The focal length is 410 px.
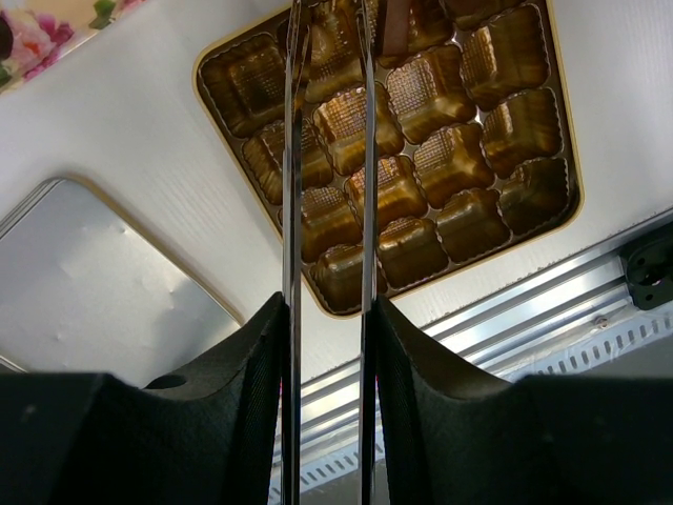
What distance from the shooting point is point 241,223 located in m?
0.302

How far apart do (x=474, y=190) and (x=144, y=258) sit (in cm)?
23.8

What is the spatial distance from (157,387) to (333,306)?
0.212 m

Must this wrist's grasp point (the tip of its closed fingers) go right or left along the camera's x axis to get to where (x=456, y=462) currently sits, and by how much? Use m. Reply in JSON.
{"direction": "right", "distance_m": 0.019}

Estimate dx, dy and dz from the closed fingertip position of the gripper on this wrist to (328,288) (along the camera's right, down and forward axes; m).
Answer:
(-0.003, 0.005, 0.133)

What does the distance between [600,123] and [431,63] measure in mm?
145

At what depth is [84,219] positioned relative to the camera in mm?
289

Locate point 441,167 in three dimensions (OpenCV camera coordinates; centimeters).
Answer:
(6.6, -5.5, 26.2)

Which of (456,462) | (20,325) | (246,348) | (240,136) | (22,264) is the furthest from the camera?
(20,325)

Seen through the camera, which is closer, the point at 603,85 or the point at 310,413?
the point at 603,85

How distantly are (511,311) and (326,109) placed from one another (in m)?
0.238

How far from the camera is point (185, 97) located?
0.855 feet

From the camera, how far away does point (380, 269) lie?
0.278 m

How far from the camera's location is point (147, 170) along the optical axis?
27.9 cm

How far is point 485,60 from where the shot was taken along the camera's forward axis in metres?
0.245

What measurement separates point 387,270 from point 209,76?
0.158 meters

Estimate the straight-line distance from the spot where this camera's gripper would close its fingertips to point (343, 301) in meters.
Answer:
0.135

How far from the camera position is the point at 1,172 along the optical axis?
272mm

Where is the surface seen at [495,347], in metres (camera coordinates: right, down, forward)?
(0.144, 0.084, 0.373)

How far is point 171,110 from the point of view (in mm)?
264

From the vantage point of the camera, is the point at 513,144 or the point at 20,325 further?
the point at 20,325

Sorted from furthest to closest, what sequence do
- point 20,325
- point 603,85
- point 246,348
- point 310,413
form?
point 310,413
point 20,325
point 603,85
point 246,348

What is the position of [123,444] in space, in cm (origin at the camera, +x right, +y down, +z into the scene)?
(-1.9, 1.7, 3.7)

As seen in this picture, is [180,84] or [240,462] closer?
[240,462]

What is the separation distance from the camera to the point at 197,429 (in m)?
0.049

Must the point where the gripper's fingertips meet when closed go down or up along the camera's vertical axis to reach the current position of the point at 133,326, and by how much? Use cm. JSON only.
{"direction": "down", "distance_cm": 4.0}

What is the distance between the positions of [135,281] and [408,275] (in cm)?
20.7
